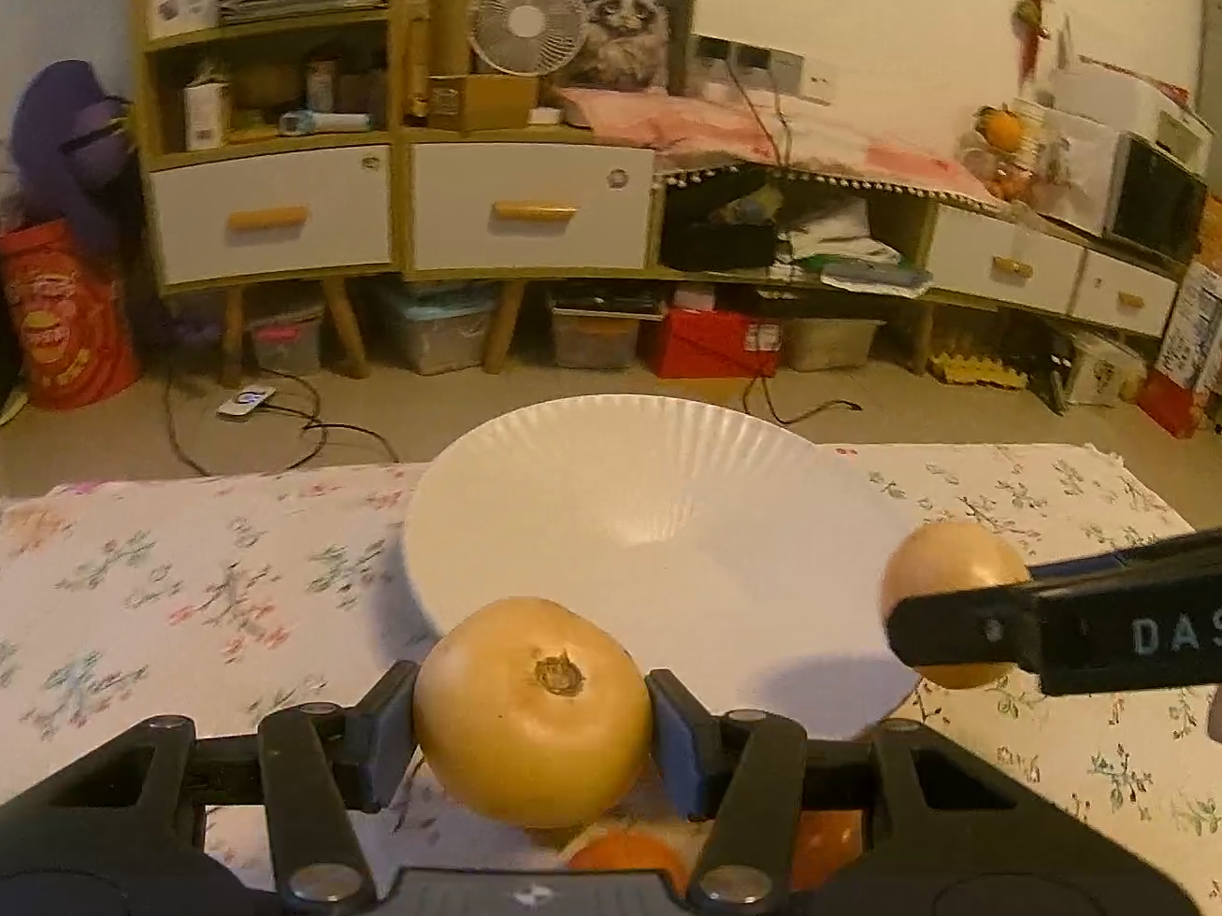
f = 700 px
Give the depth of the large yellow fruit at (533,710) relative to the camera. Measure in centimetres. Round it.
13 cm
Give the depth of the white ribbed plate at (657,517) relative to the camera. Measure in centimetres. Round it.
32 cm
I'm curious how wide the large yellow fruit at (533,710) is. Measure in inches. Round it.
2 in
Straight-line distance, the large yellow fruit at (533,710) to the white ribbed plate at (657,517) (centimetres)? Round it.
20 cm
